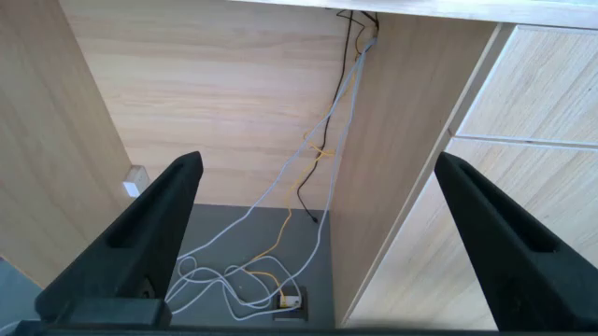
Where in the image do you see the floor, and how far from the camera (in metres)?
[308, 252], 1.113 metres

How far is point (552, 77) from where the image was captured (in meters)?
0.289

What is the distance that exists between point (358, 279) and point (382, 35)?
21.28 inches

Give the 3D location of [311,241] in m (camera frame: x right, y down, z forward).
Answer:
(0.045, 0.233, 1.137)

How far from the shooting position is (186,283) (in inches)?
40.53

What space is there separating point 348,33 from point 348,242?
52.5 centimetres

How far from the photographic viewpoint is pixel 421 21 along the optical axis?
467 millimetres

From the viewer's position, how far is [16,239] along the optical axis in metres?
0.655

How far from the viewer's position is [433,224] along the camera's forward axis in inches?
18.76

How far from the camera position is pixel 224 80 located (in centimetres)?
84.6

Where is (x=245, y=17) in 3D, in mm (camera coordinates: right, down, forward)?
(-124, -368, 728)

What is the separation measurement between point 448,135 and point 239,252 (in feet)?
2.883

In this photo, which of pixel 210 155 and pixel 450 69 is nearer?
pixel 450 69

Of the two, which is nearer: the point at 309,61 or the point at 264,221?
the point at 309,61

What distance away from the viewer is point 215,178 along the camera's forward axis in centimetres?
112.5

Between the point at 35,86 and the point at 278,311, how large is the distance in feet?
2.769

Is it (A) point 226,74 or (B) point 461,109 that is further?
(A) point 226,74

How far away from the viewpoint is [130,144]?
1.024 m
